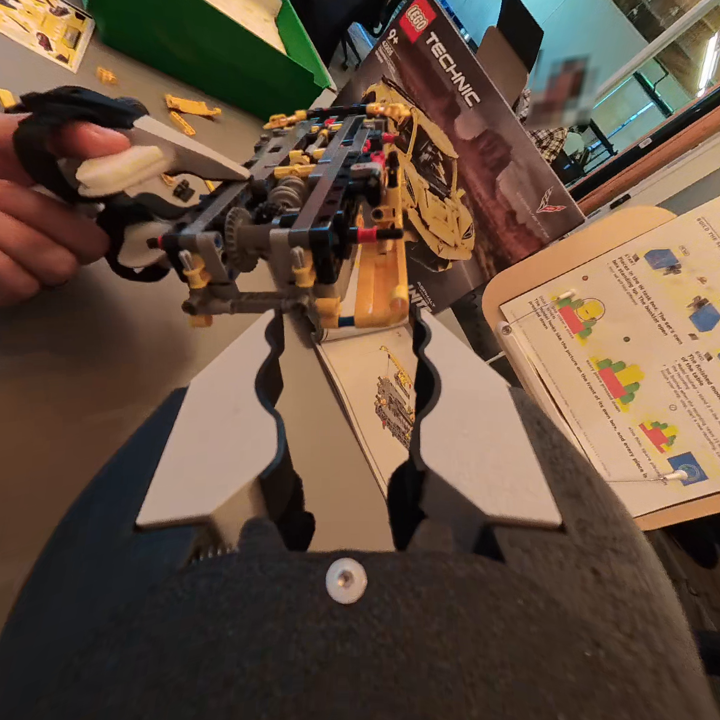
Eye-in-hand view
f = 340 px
Input: Check whether the distance from the camera to the point at (x=519, y=316) is below 40 in. Write 1 for yes and 0 for no.
Output: 1
Input: Please report the distance between the lens and the point at (x=327, y=405). (in inches) Number only.
Output: 14.3
Input: Let me know the depth of the point at (x=109, y=239). (in inches) Number only.
Output: 7.8
Input: What is the distance between the camera and the point at (x=326, y=262) (inches)? Number only.
Output: 5.3
Input: the point at (x=50, y=200) further than 2.7 in from cam
Write 1 for yes and 0 for no.
Output: 1
Input: What distance is the point at (x=444, y=591) from the camera at (inches)? Number only.
Output: 2.0
